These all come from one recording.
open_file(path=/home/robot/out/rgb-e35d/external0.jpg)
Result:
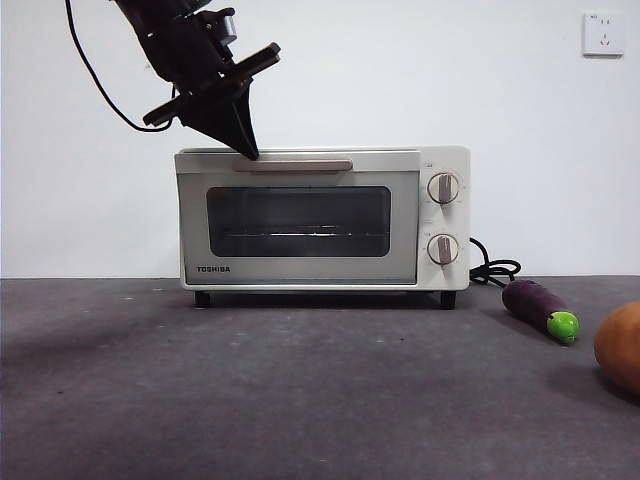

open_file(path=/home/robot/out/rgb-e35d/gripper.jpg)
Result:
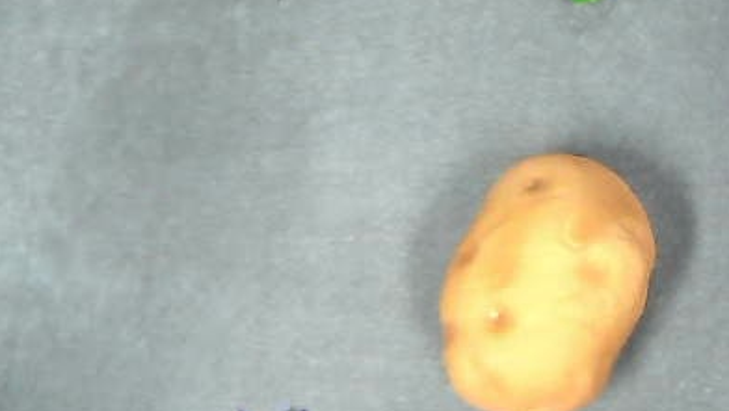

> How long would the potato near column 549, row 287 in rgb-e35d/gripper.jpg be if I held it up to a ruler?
3.6 inches
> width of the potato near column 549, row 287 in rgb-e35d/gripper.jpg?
2.4 inches
